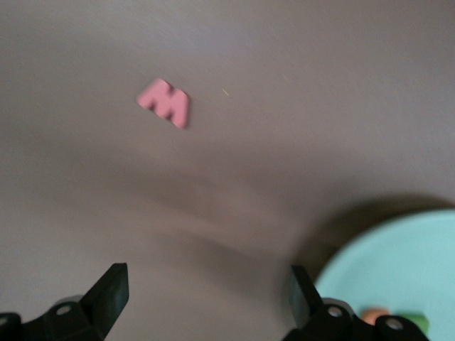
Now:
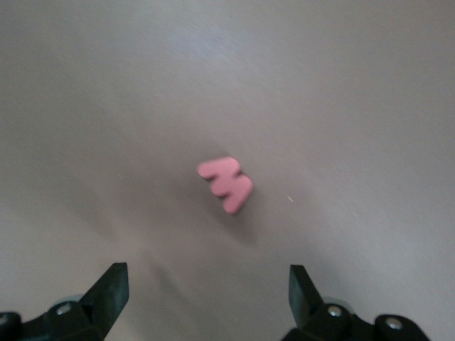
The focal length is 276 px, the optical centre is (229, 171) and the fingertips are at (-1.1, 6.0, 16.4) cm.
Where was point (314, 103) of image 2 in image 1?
out of view
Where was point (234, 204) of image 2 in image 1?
[180, 118]
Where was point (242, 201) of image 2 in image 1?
[185, 113]
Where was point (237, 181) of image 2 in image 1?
[173, 97]
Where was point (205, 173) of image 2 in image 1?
[145, 103]
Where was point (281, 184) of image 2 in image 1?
[210, 83]
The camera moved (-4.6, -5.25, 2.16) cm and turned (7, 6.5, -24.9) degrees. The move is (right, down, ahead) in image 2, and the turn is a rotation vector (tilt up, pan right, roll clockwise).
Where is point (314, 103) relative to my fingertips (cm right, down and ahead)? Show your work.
Match in image 1: out of view, so can't triangulate
Estimated depth ≈ 17.1 cm
Right of the camera = (x - centre x) × depth / focal length = (314 - 229) × 17.1 / 276 = 5.3 cm
Down from the camera = (y - centre y) × depth / focal length = (103 - 171) × 17.1 / 276 = -4.2 cm
Offset = (right, down, depth) - fingertips = (5.3, -4.2, 17.1) - (-1.1, 6.0, 16.4) = (6.4, -10.2, 0.7) cm
Between the fingers? no
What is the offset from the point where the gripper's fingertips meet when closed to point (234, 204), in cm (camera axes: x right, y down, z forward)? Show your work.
Match in image 1: (180, 118)
Lens distortion: small
Without the rotation = (180, 118) rotated by (-7, -6.5, 24.9) degrees = (169, 128)
Disparity in y = 128 - 204 = -76 px
Pixels from centre = 128 - 171 = -43 px
Depth = (focal length × move down - pixels from centre × move ahead) / disparity = (276 × (-5.25) - (-43) × 2.16) / (-76) = (-1449 - (-92.88)) / (-76) = -1356.12 / (-76) = 17.8 cm
Right of the camera = (x - centre x) × depth / focal length = (234 - 229) × 17.8 / 276 = 0.3 cm
Down from the camera = (y - centre y) × depth / focal length = (204 - 171) × 17.8 / 276 = 2.1 cm
Offset = (right, down, depth) - fingertips = (0.3, 2.1, 17.8) - (-1.1, 6.0, 16.4) = (1.4, -3.9, 1.4) cm
Between the fingers? no
